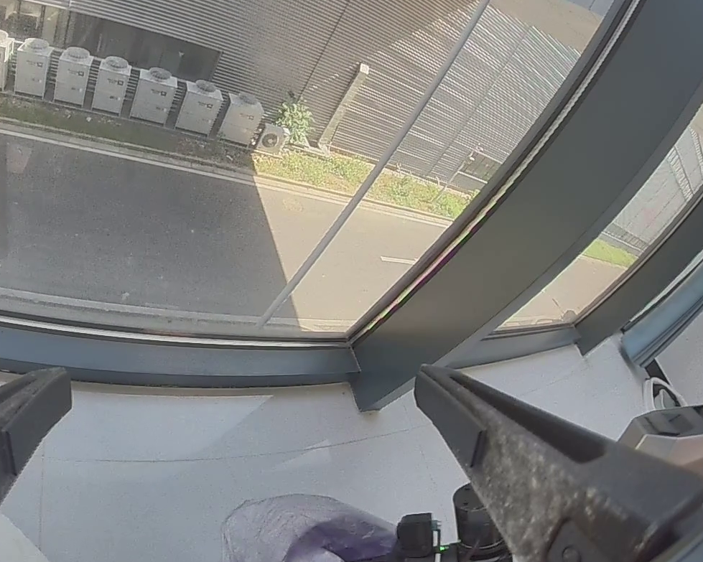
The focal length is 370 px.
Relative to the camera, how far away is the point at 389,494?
764 millimetres

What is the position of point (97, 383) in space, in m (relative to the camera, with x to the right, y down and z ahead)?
(-0.410, 0.197, 0.538)

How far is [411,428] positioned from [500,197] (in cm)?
56.6

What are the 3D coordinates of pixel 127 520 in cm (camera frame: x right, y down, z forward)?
(-29.5, 37.9, 45.8)

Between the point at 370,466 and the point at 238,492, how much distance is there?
0.944 feet

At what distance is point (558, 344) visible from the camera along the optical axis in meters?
1.580

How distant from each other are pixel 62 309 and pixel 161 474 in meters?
0.316

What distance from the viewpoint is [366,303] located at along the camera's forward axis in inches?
30.66

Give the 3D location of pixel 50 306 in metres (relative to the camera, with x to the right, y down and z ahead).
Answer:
(-0.479, 0.066, 0.486)

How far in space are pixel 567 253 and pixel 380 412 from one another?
1.767ft

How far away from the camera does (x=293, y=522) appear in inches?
15.25

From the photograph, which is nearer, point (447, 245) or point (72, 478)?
point (72, 478)

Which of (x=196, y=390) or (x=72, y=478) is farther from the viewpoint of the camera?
(x=196, y=390)

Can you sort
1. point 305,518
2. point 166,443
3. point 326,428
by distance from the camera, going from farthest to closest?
point 326,428
point 166,443
point 305,518

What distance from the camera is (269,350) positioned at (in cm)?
74.3

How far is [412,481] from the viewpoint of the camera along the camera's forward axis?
0.812 metres

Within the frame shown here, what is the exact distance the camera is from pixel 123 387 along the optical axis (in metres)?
0.566

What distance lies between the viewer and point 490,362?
1.231 m

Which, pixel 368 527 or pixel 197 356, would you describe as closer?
pixel 368 527

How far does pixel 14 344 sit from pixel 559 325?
72.21 inches

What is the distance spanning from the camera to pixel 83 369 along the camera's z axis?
0.502 meters

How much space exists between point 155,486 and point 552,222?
700 millimetres

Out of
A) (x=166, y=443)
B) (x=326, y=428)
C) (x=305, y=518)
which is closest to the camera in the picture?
(x=305, y=518)
